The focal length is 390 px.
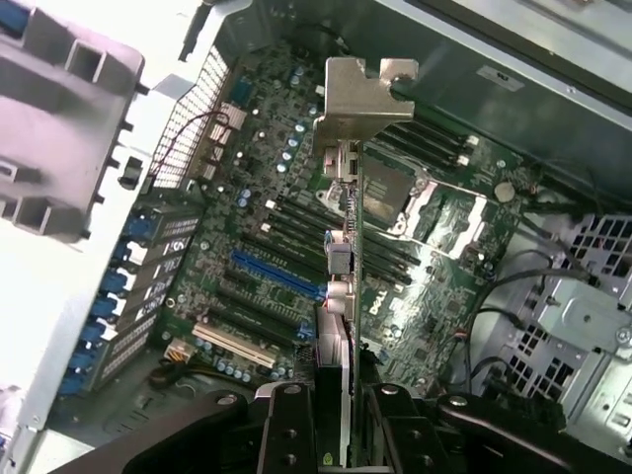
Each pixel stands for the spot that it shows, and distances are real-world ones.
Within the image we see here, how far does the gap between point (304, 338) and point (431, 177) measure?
0.656 feet

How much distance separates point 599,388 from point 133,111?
49.1 centimetres

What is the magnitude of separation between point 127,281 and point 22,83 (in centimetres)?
21.3

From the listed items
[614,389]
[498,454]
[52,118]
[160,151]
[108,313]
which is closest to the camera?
[498,454]

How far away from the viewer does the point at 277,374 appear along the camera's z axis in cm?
39.0

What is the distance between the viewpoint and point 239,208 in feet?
1.243

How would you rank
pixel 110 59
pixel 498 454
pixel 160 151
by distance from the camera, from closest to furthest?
pixel 498 454 → pixel 160 151 → pixel 110 59

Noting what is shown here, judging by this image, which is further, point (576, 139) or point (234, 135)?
point (234, 135)

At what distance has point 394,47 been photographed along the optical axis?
0.924ft

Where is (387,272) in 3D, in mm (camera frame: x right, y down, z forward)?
(71, 30, 381)

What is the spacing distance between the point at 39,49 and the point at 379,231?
35.9 cm

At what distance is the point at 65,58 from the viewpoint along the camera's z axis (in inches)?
14.85

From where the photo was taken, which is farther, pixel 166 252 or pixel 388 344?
pixel 388 344

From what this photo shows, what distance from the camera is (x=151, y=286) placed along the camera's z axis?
32.6 centimetres

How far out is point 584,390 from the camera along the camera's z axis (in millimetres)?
314

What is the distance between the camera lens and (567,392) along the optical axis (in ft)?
1.037

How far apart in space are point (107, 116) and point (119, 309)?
8.44 inches

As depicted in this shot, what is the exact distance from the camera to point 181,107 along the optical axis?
0.240 m

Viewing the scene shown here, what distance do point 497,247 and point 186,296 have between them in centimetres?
31.4

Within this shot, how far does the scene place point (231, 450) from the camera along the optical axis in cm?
9.5

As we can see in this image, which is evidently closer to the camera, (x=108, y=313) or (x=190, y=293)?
(x=108, y=313)

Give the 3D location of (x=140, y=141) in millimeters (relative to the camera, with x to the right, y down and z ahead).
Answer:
(-102, -58, 225)

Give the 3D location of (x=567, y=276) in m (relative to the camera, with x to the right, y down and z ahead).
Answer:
(0.204, 0.029, 0.311)
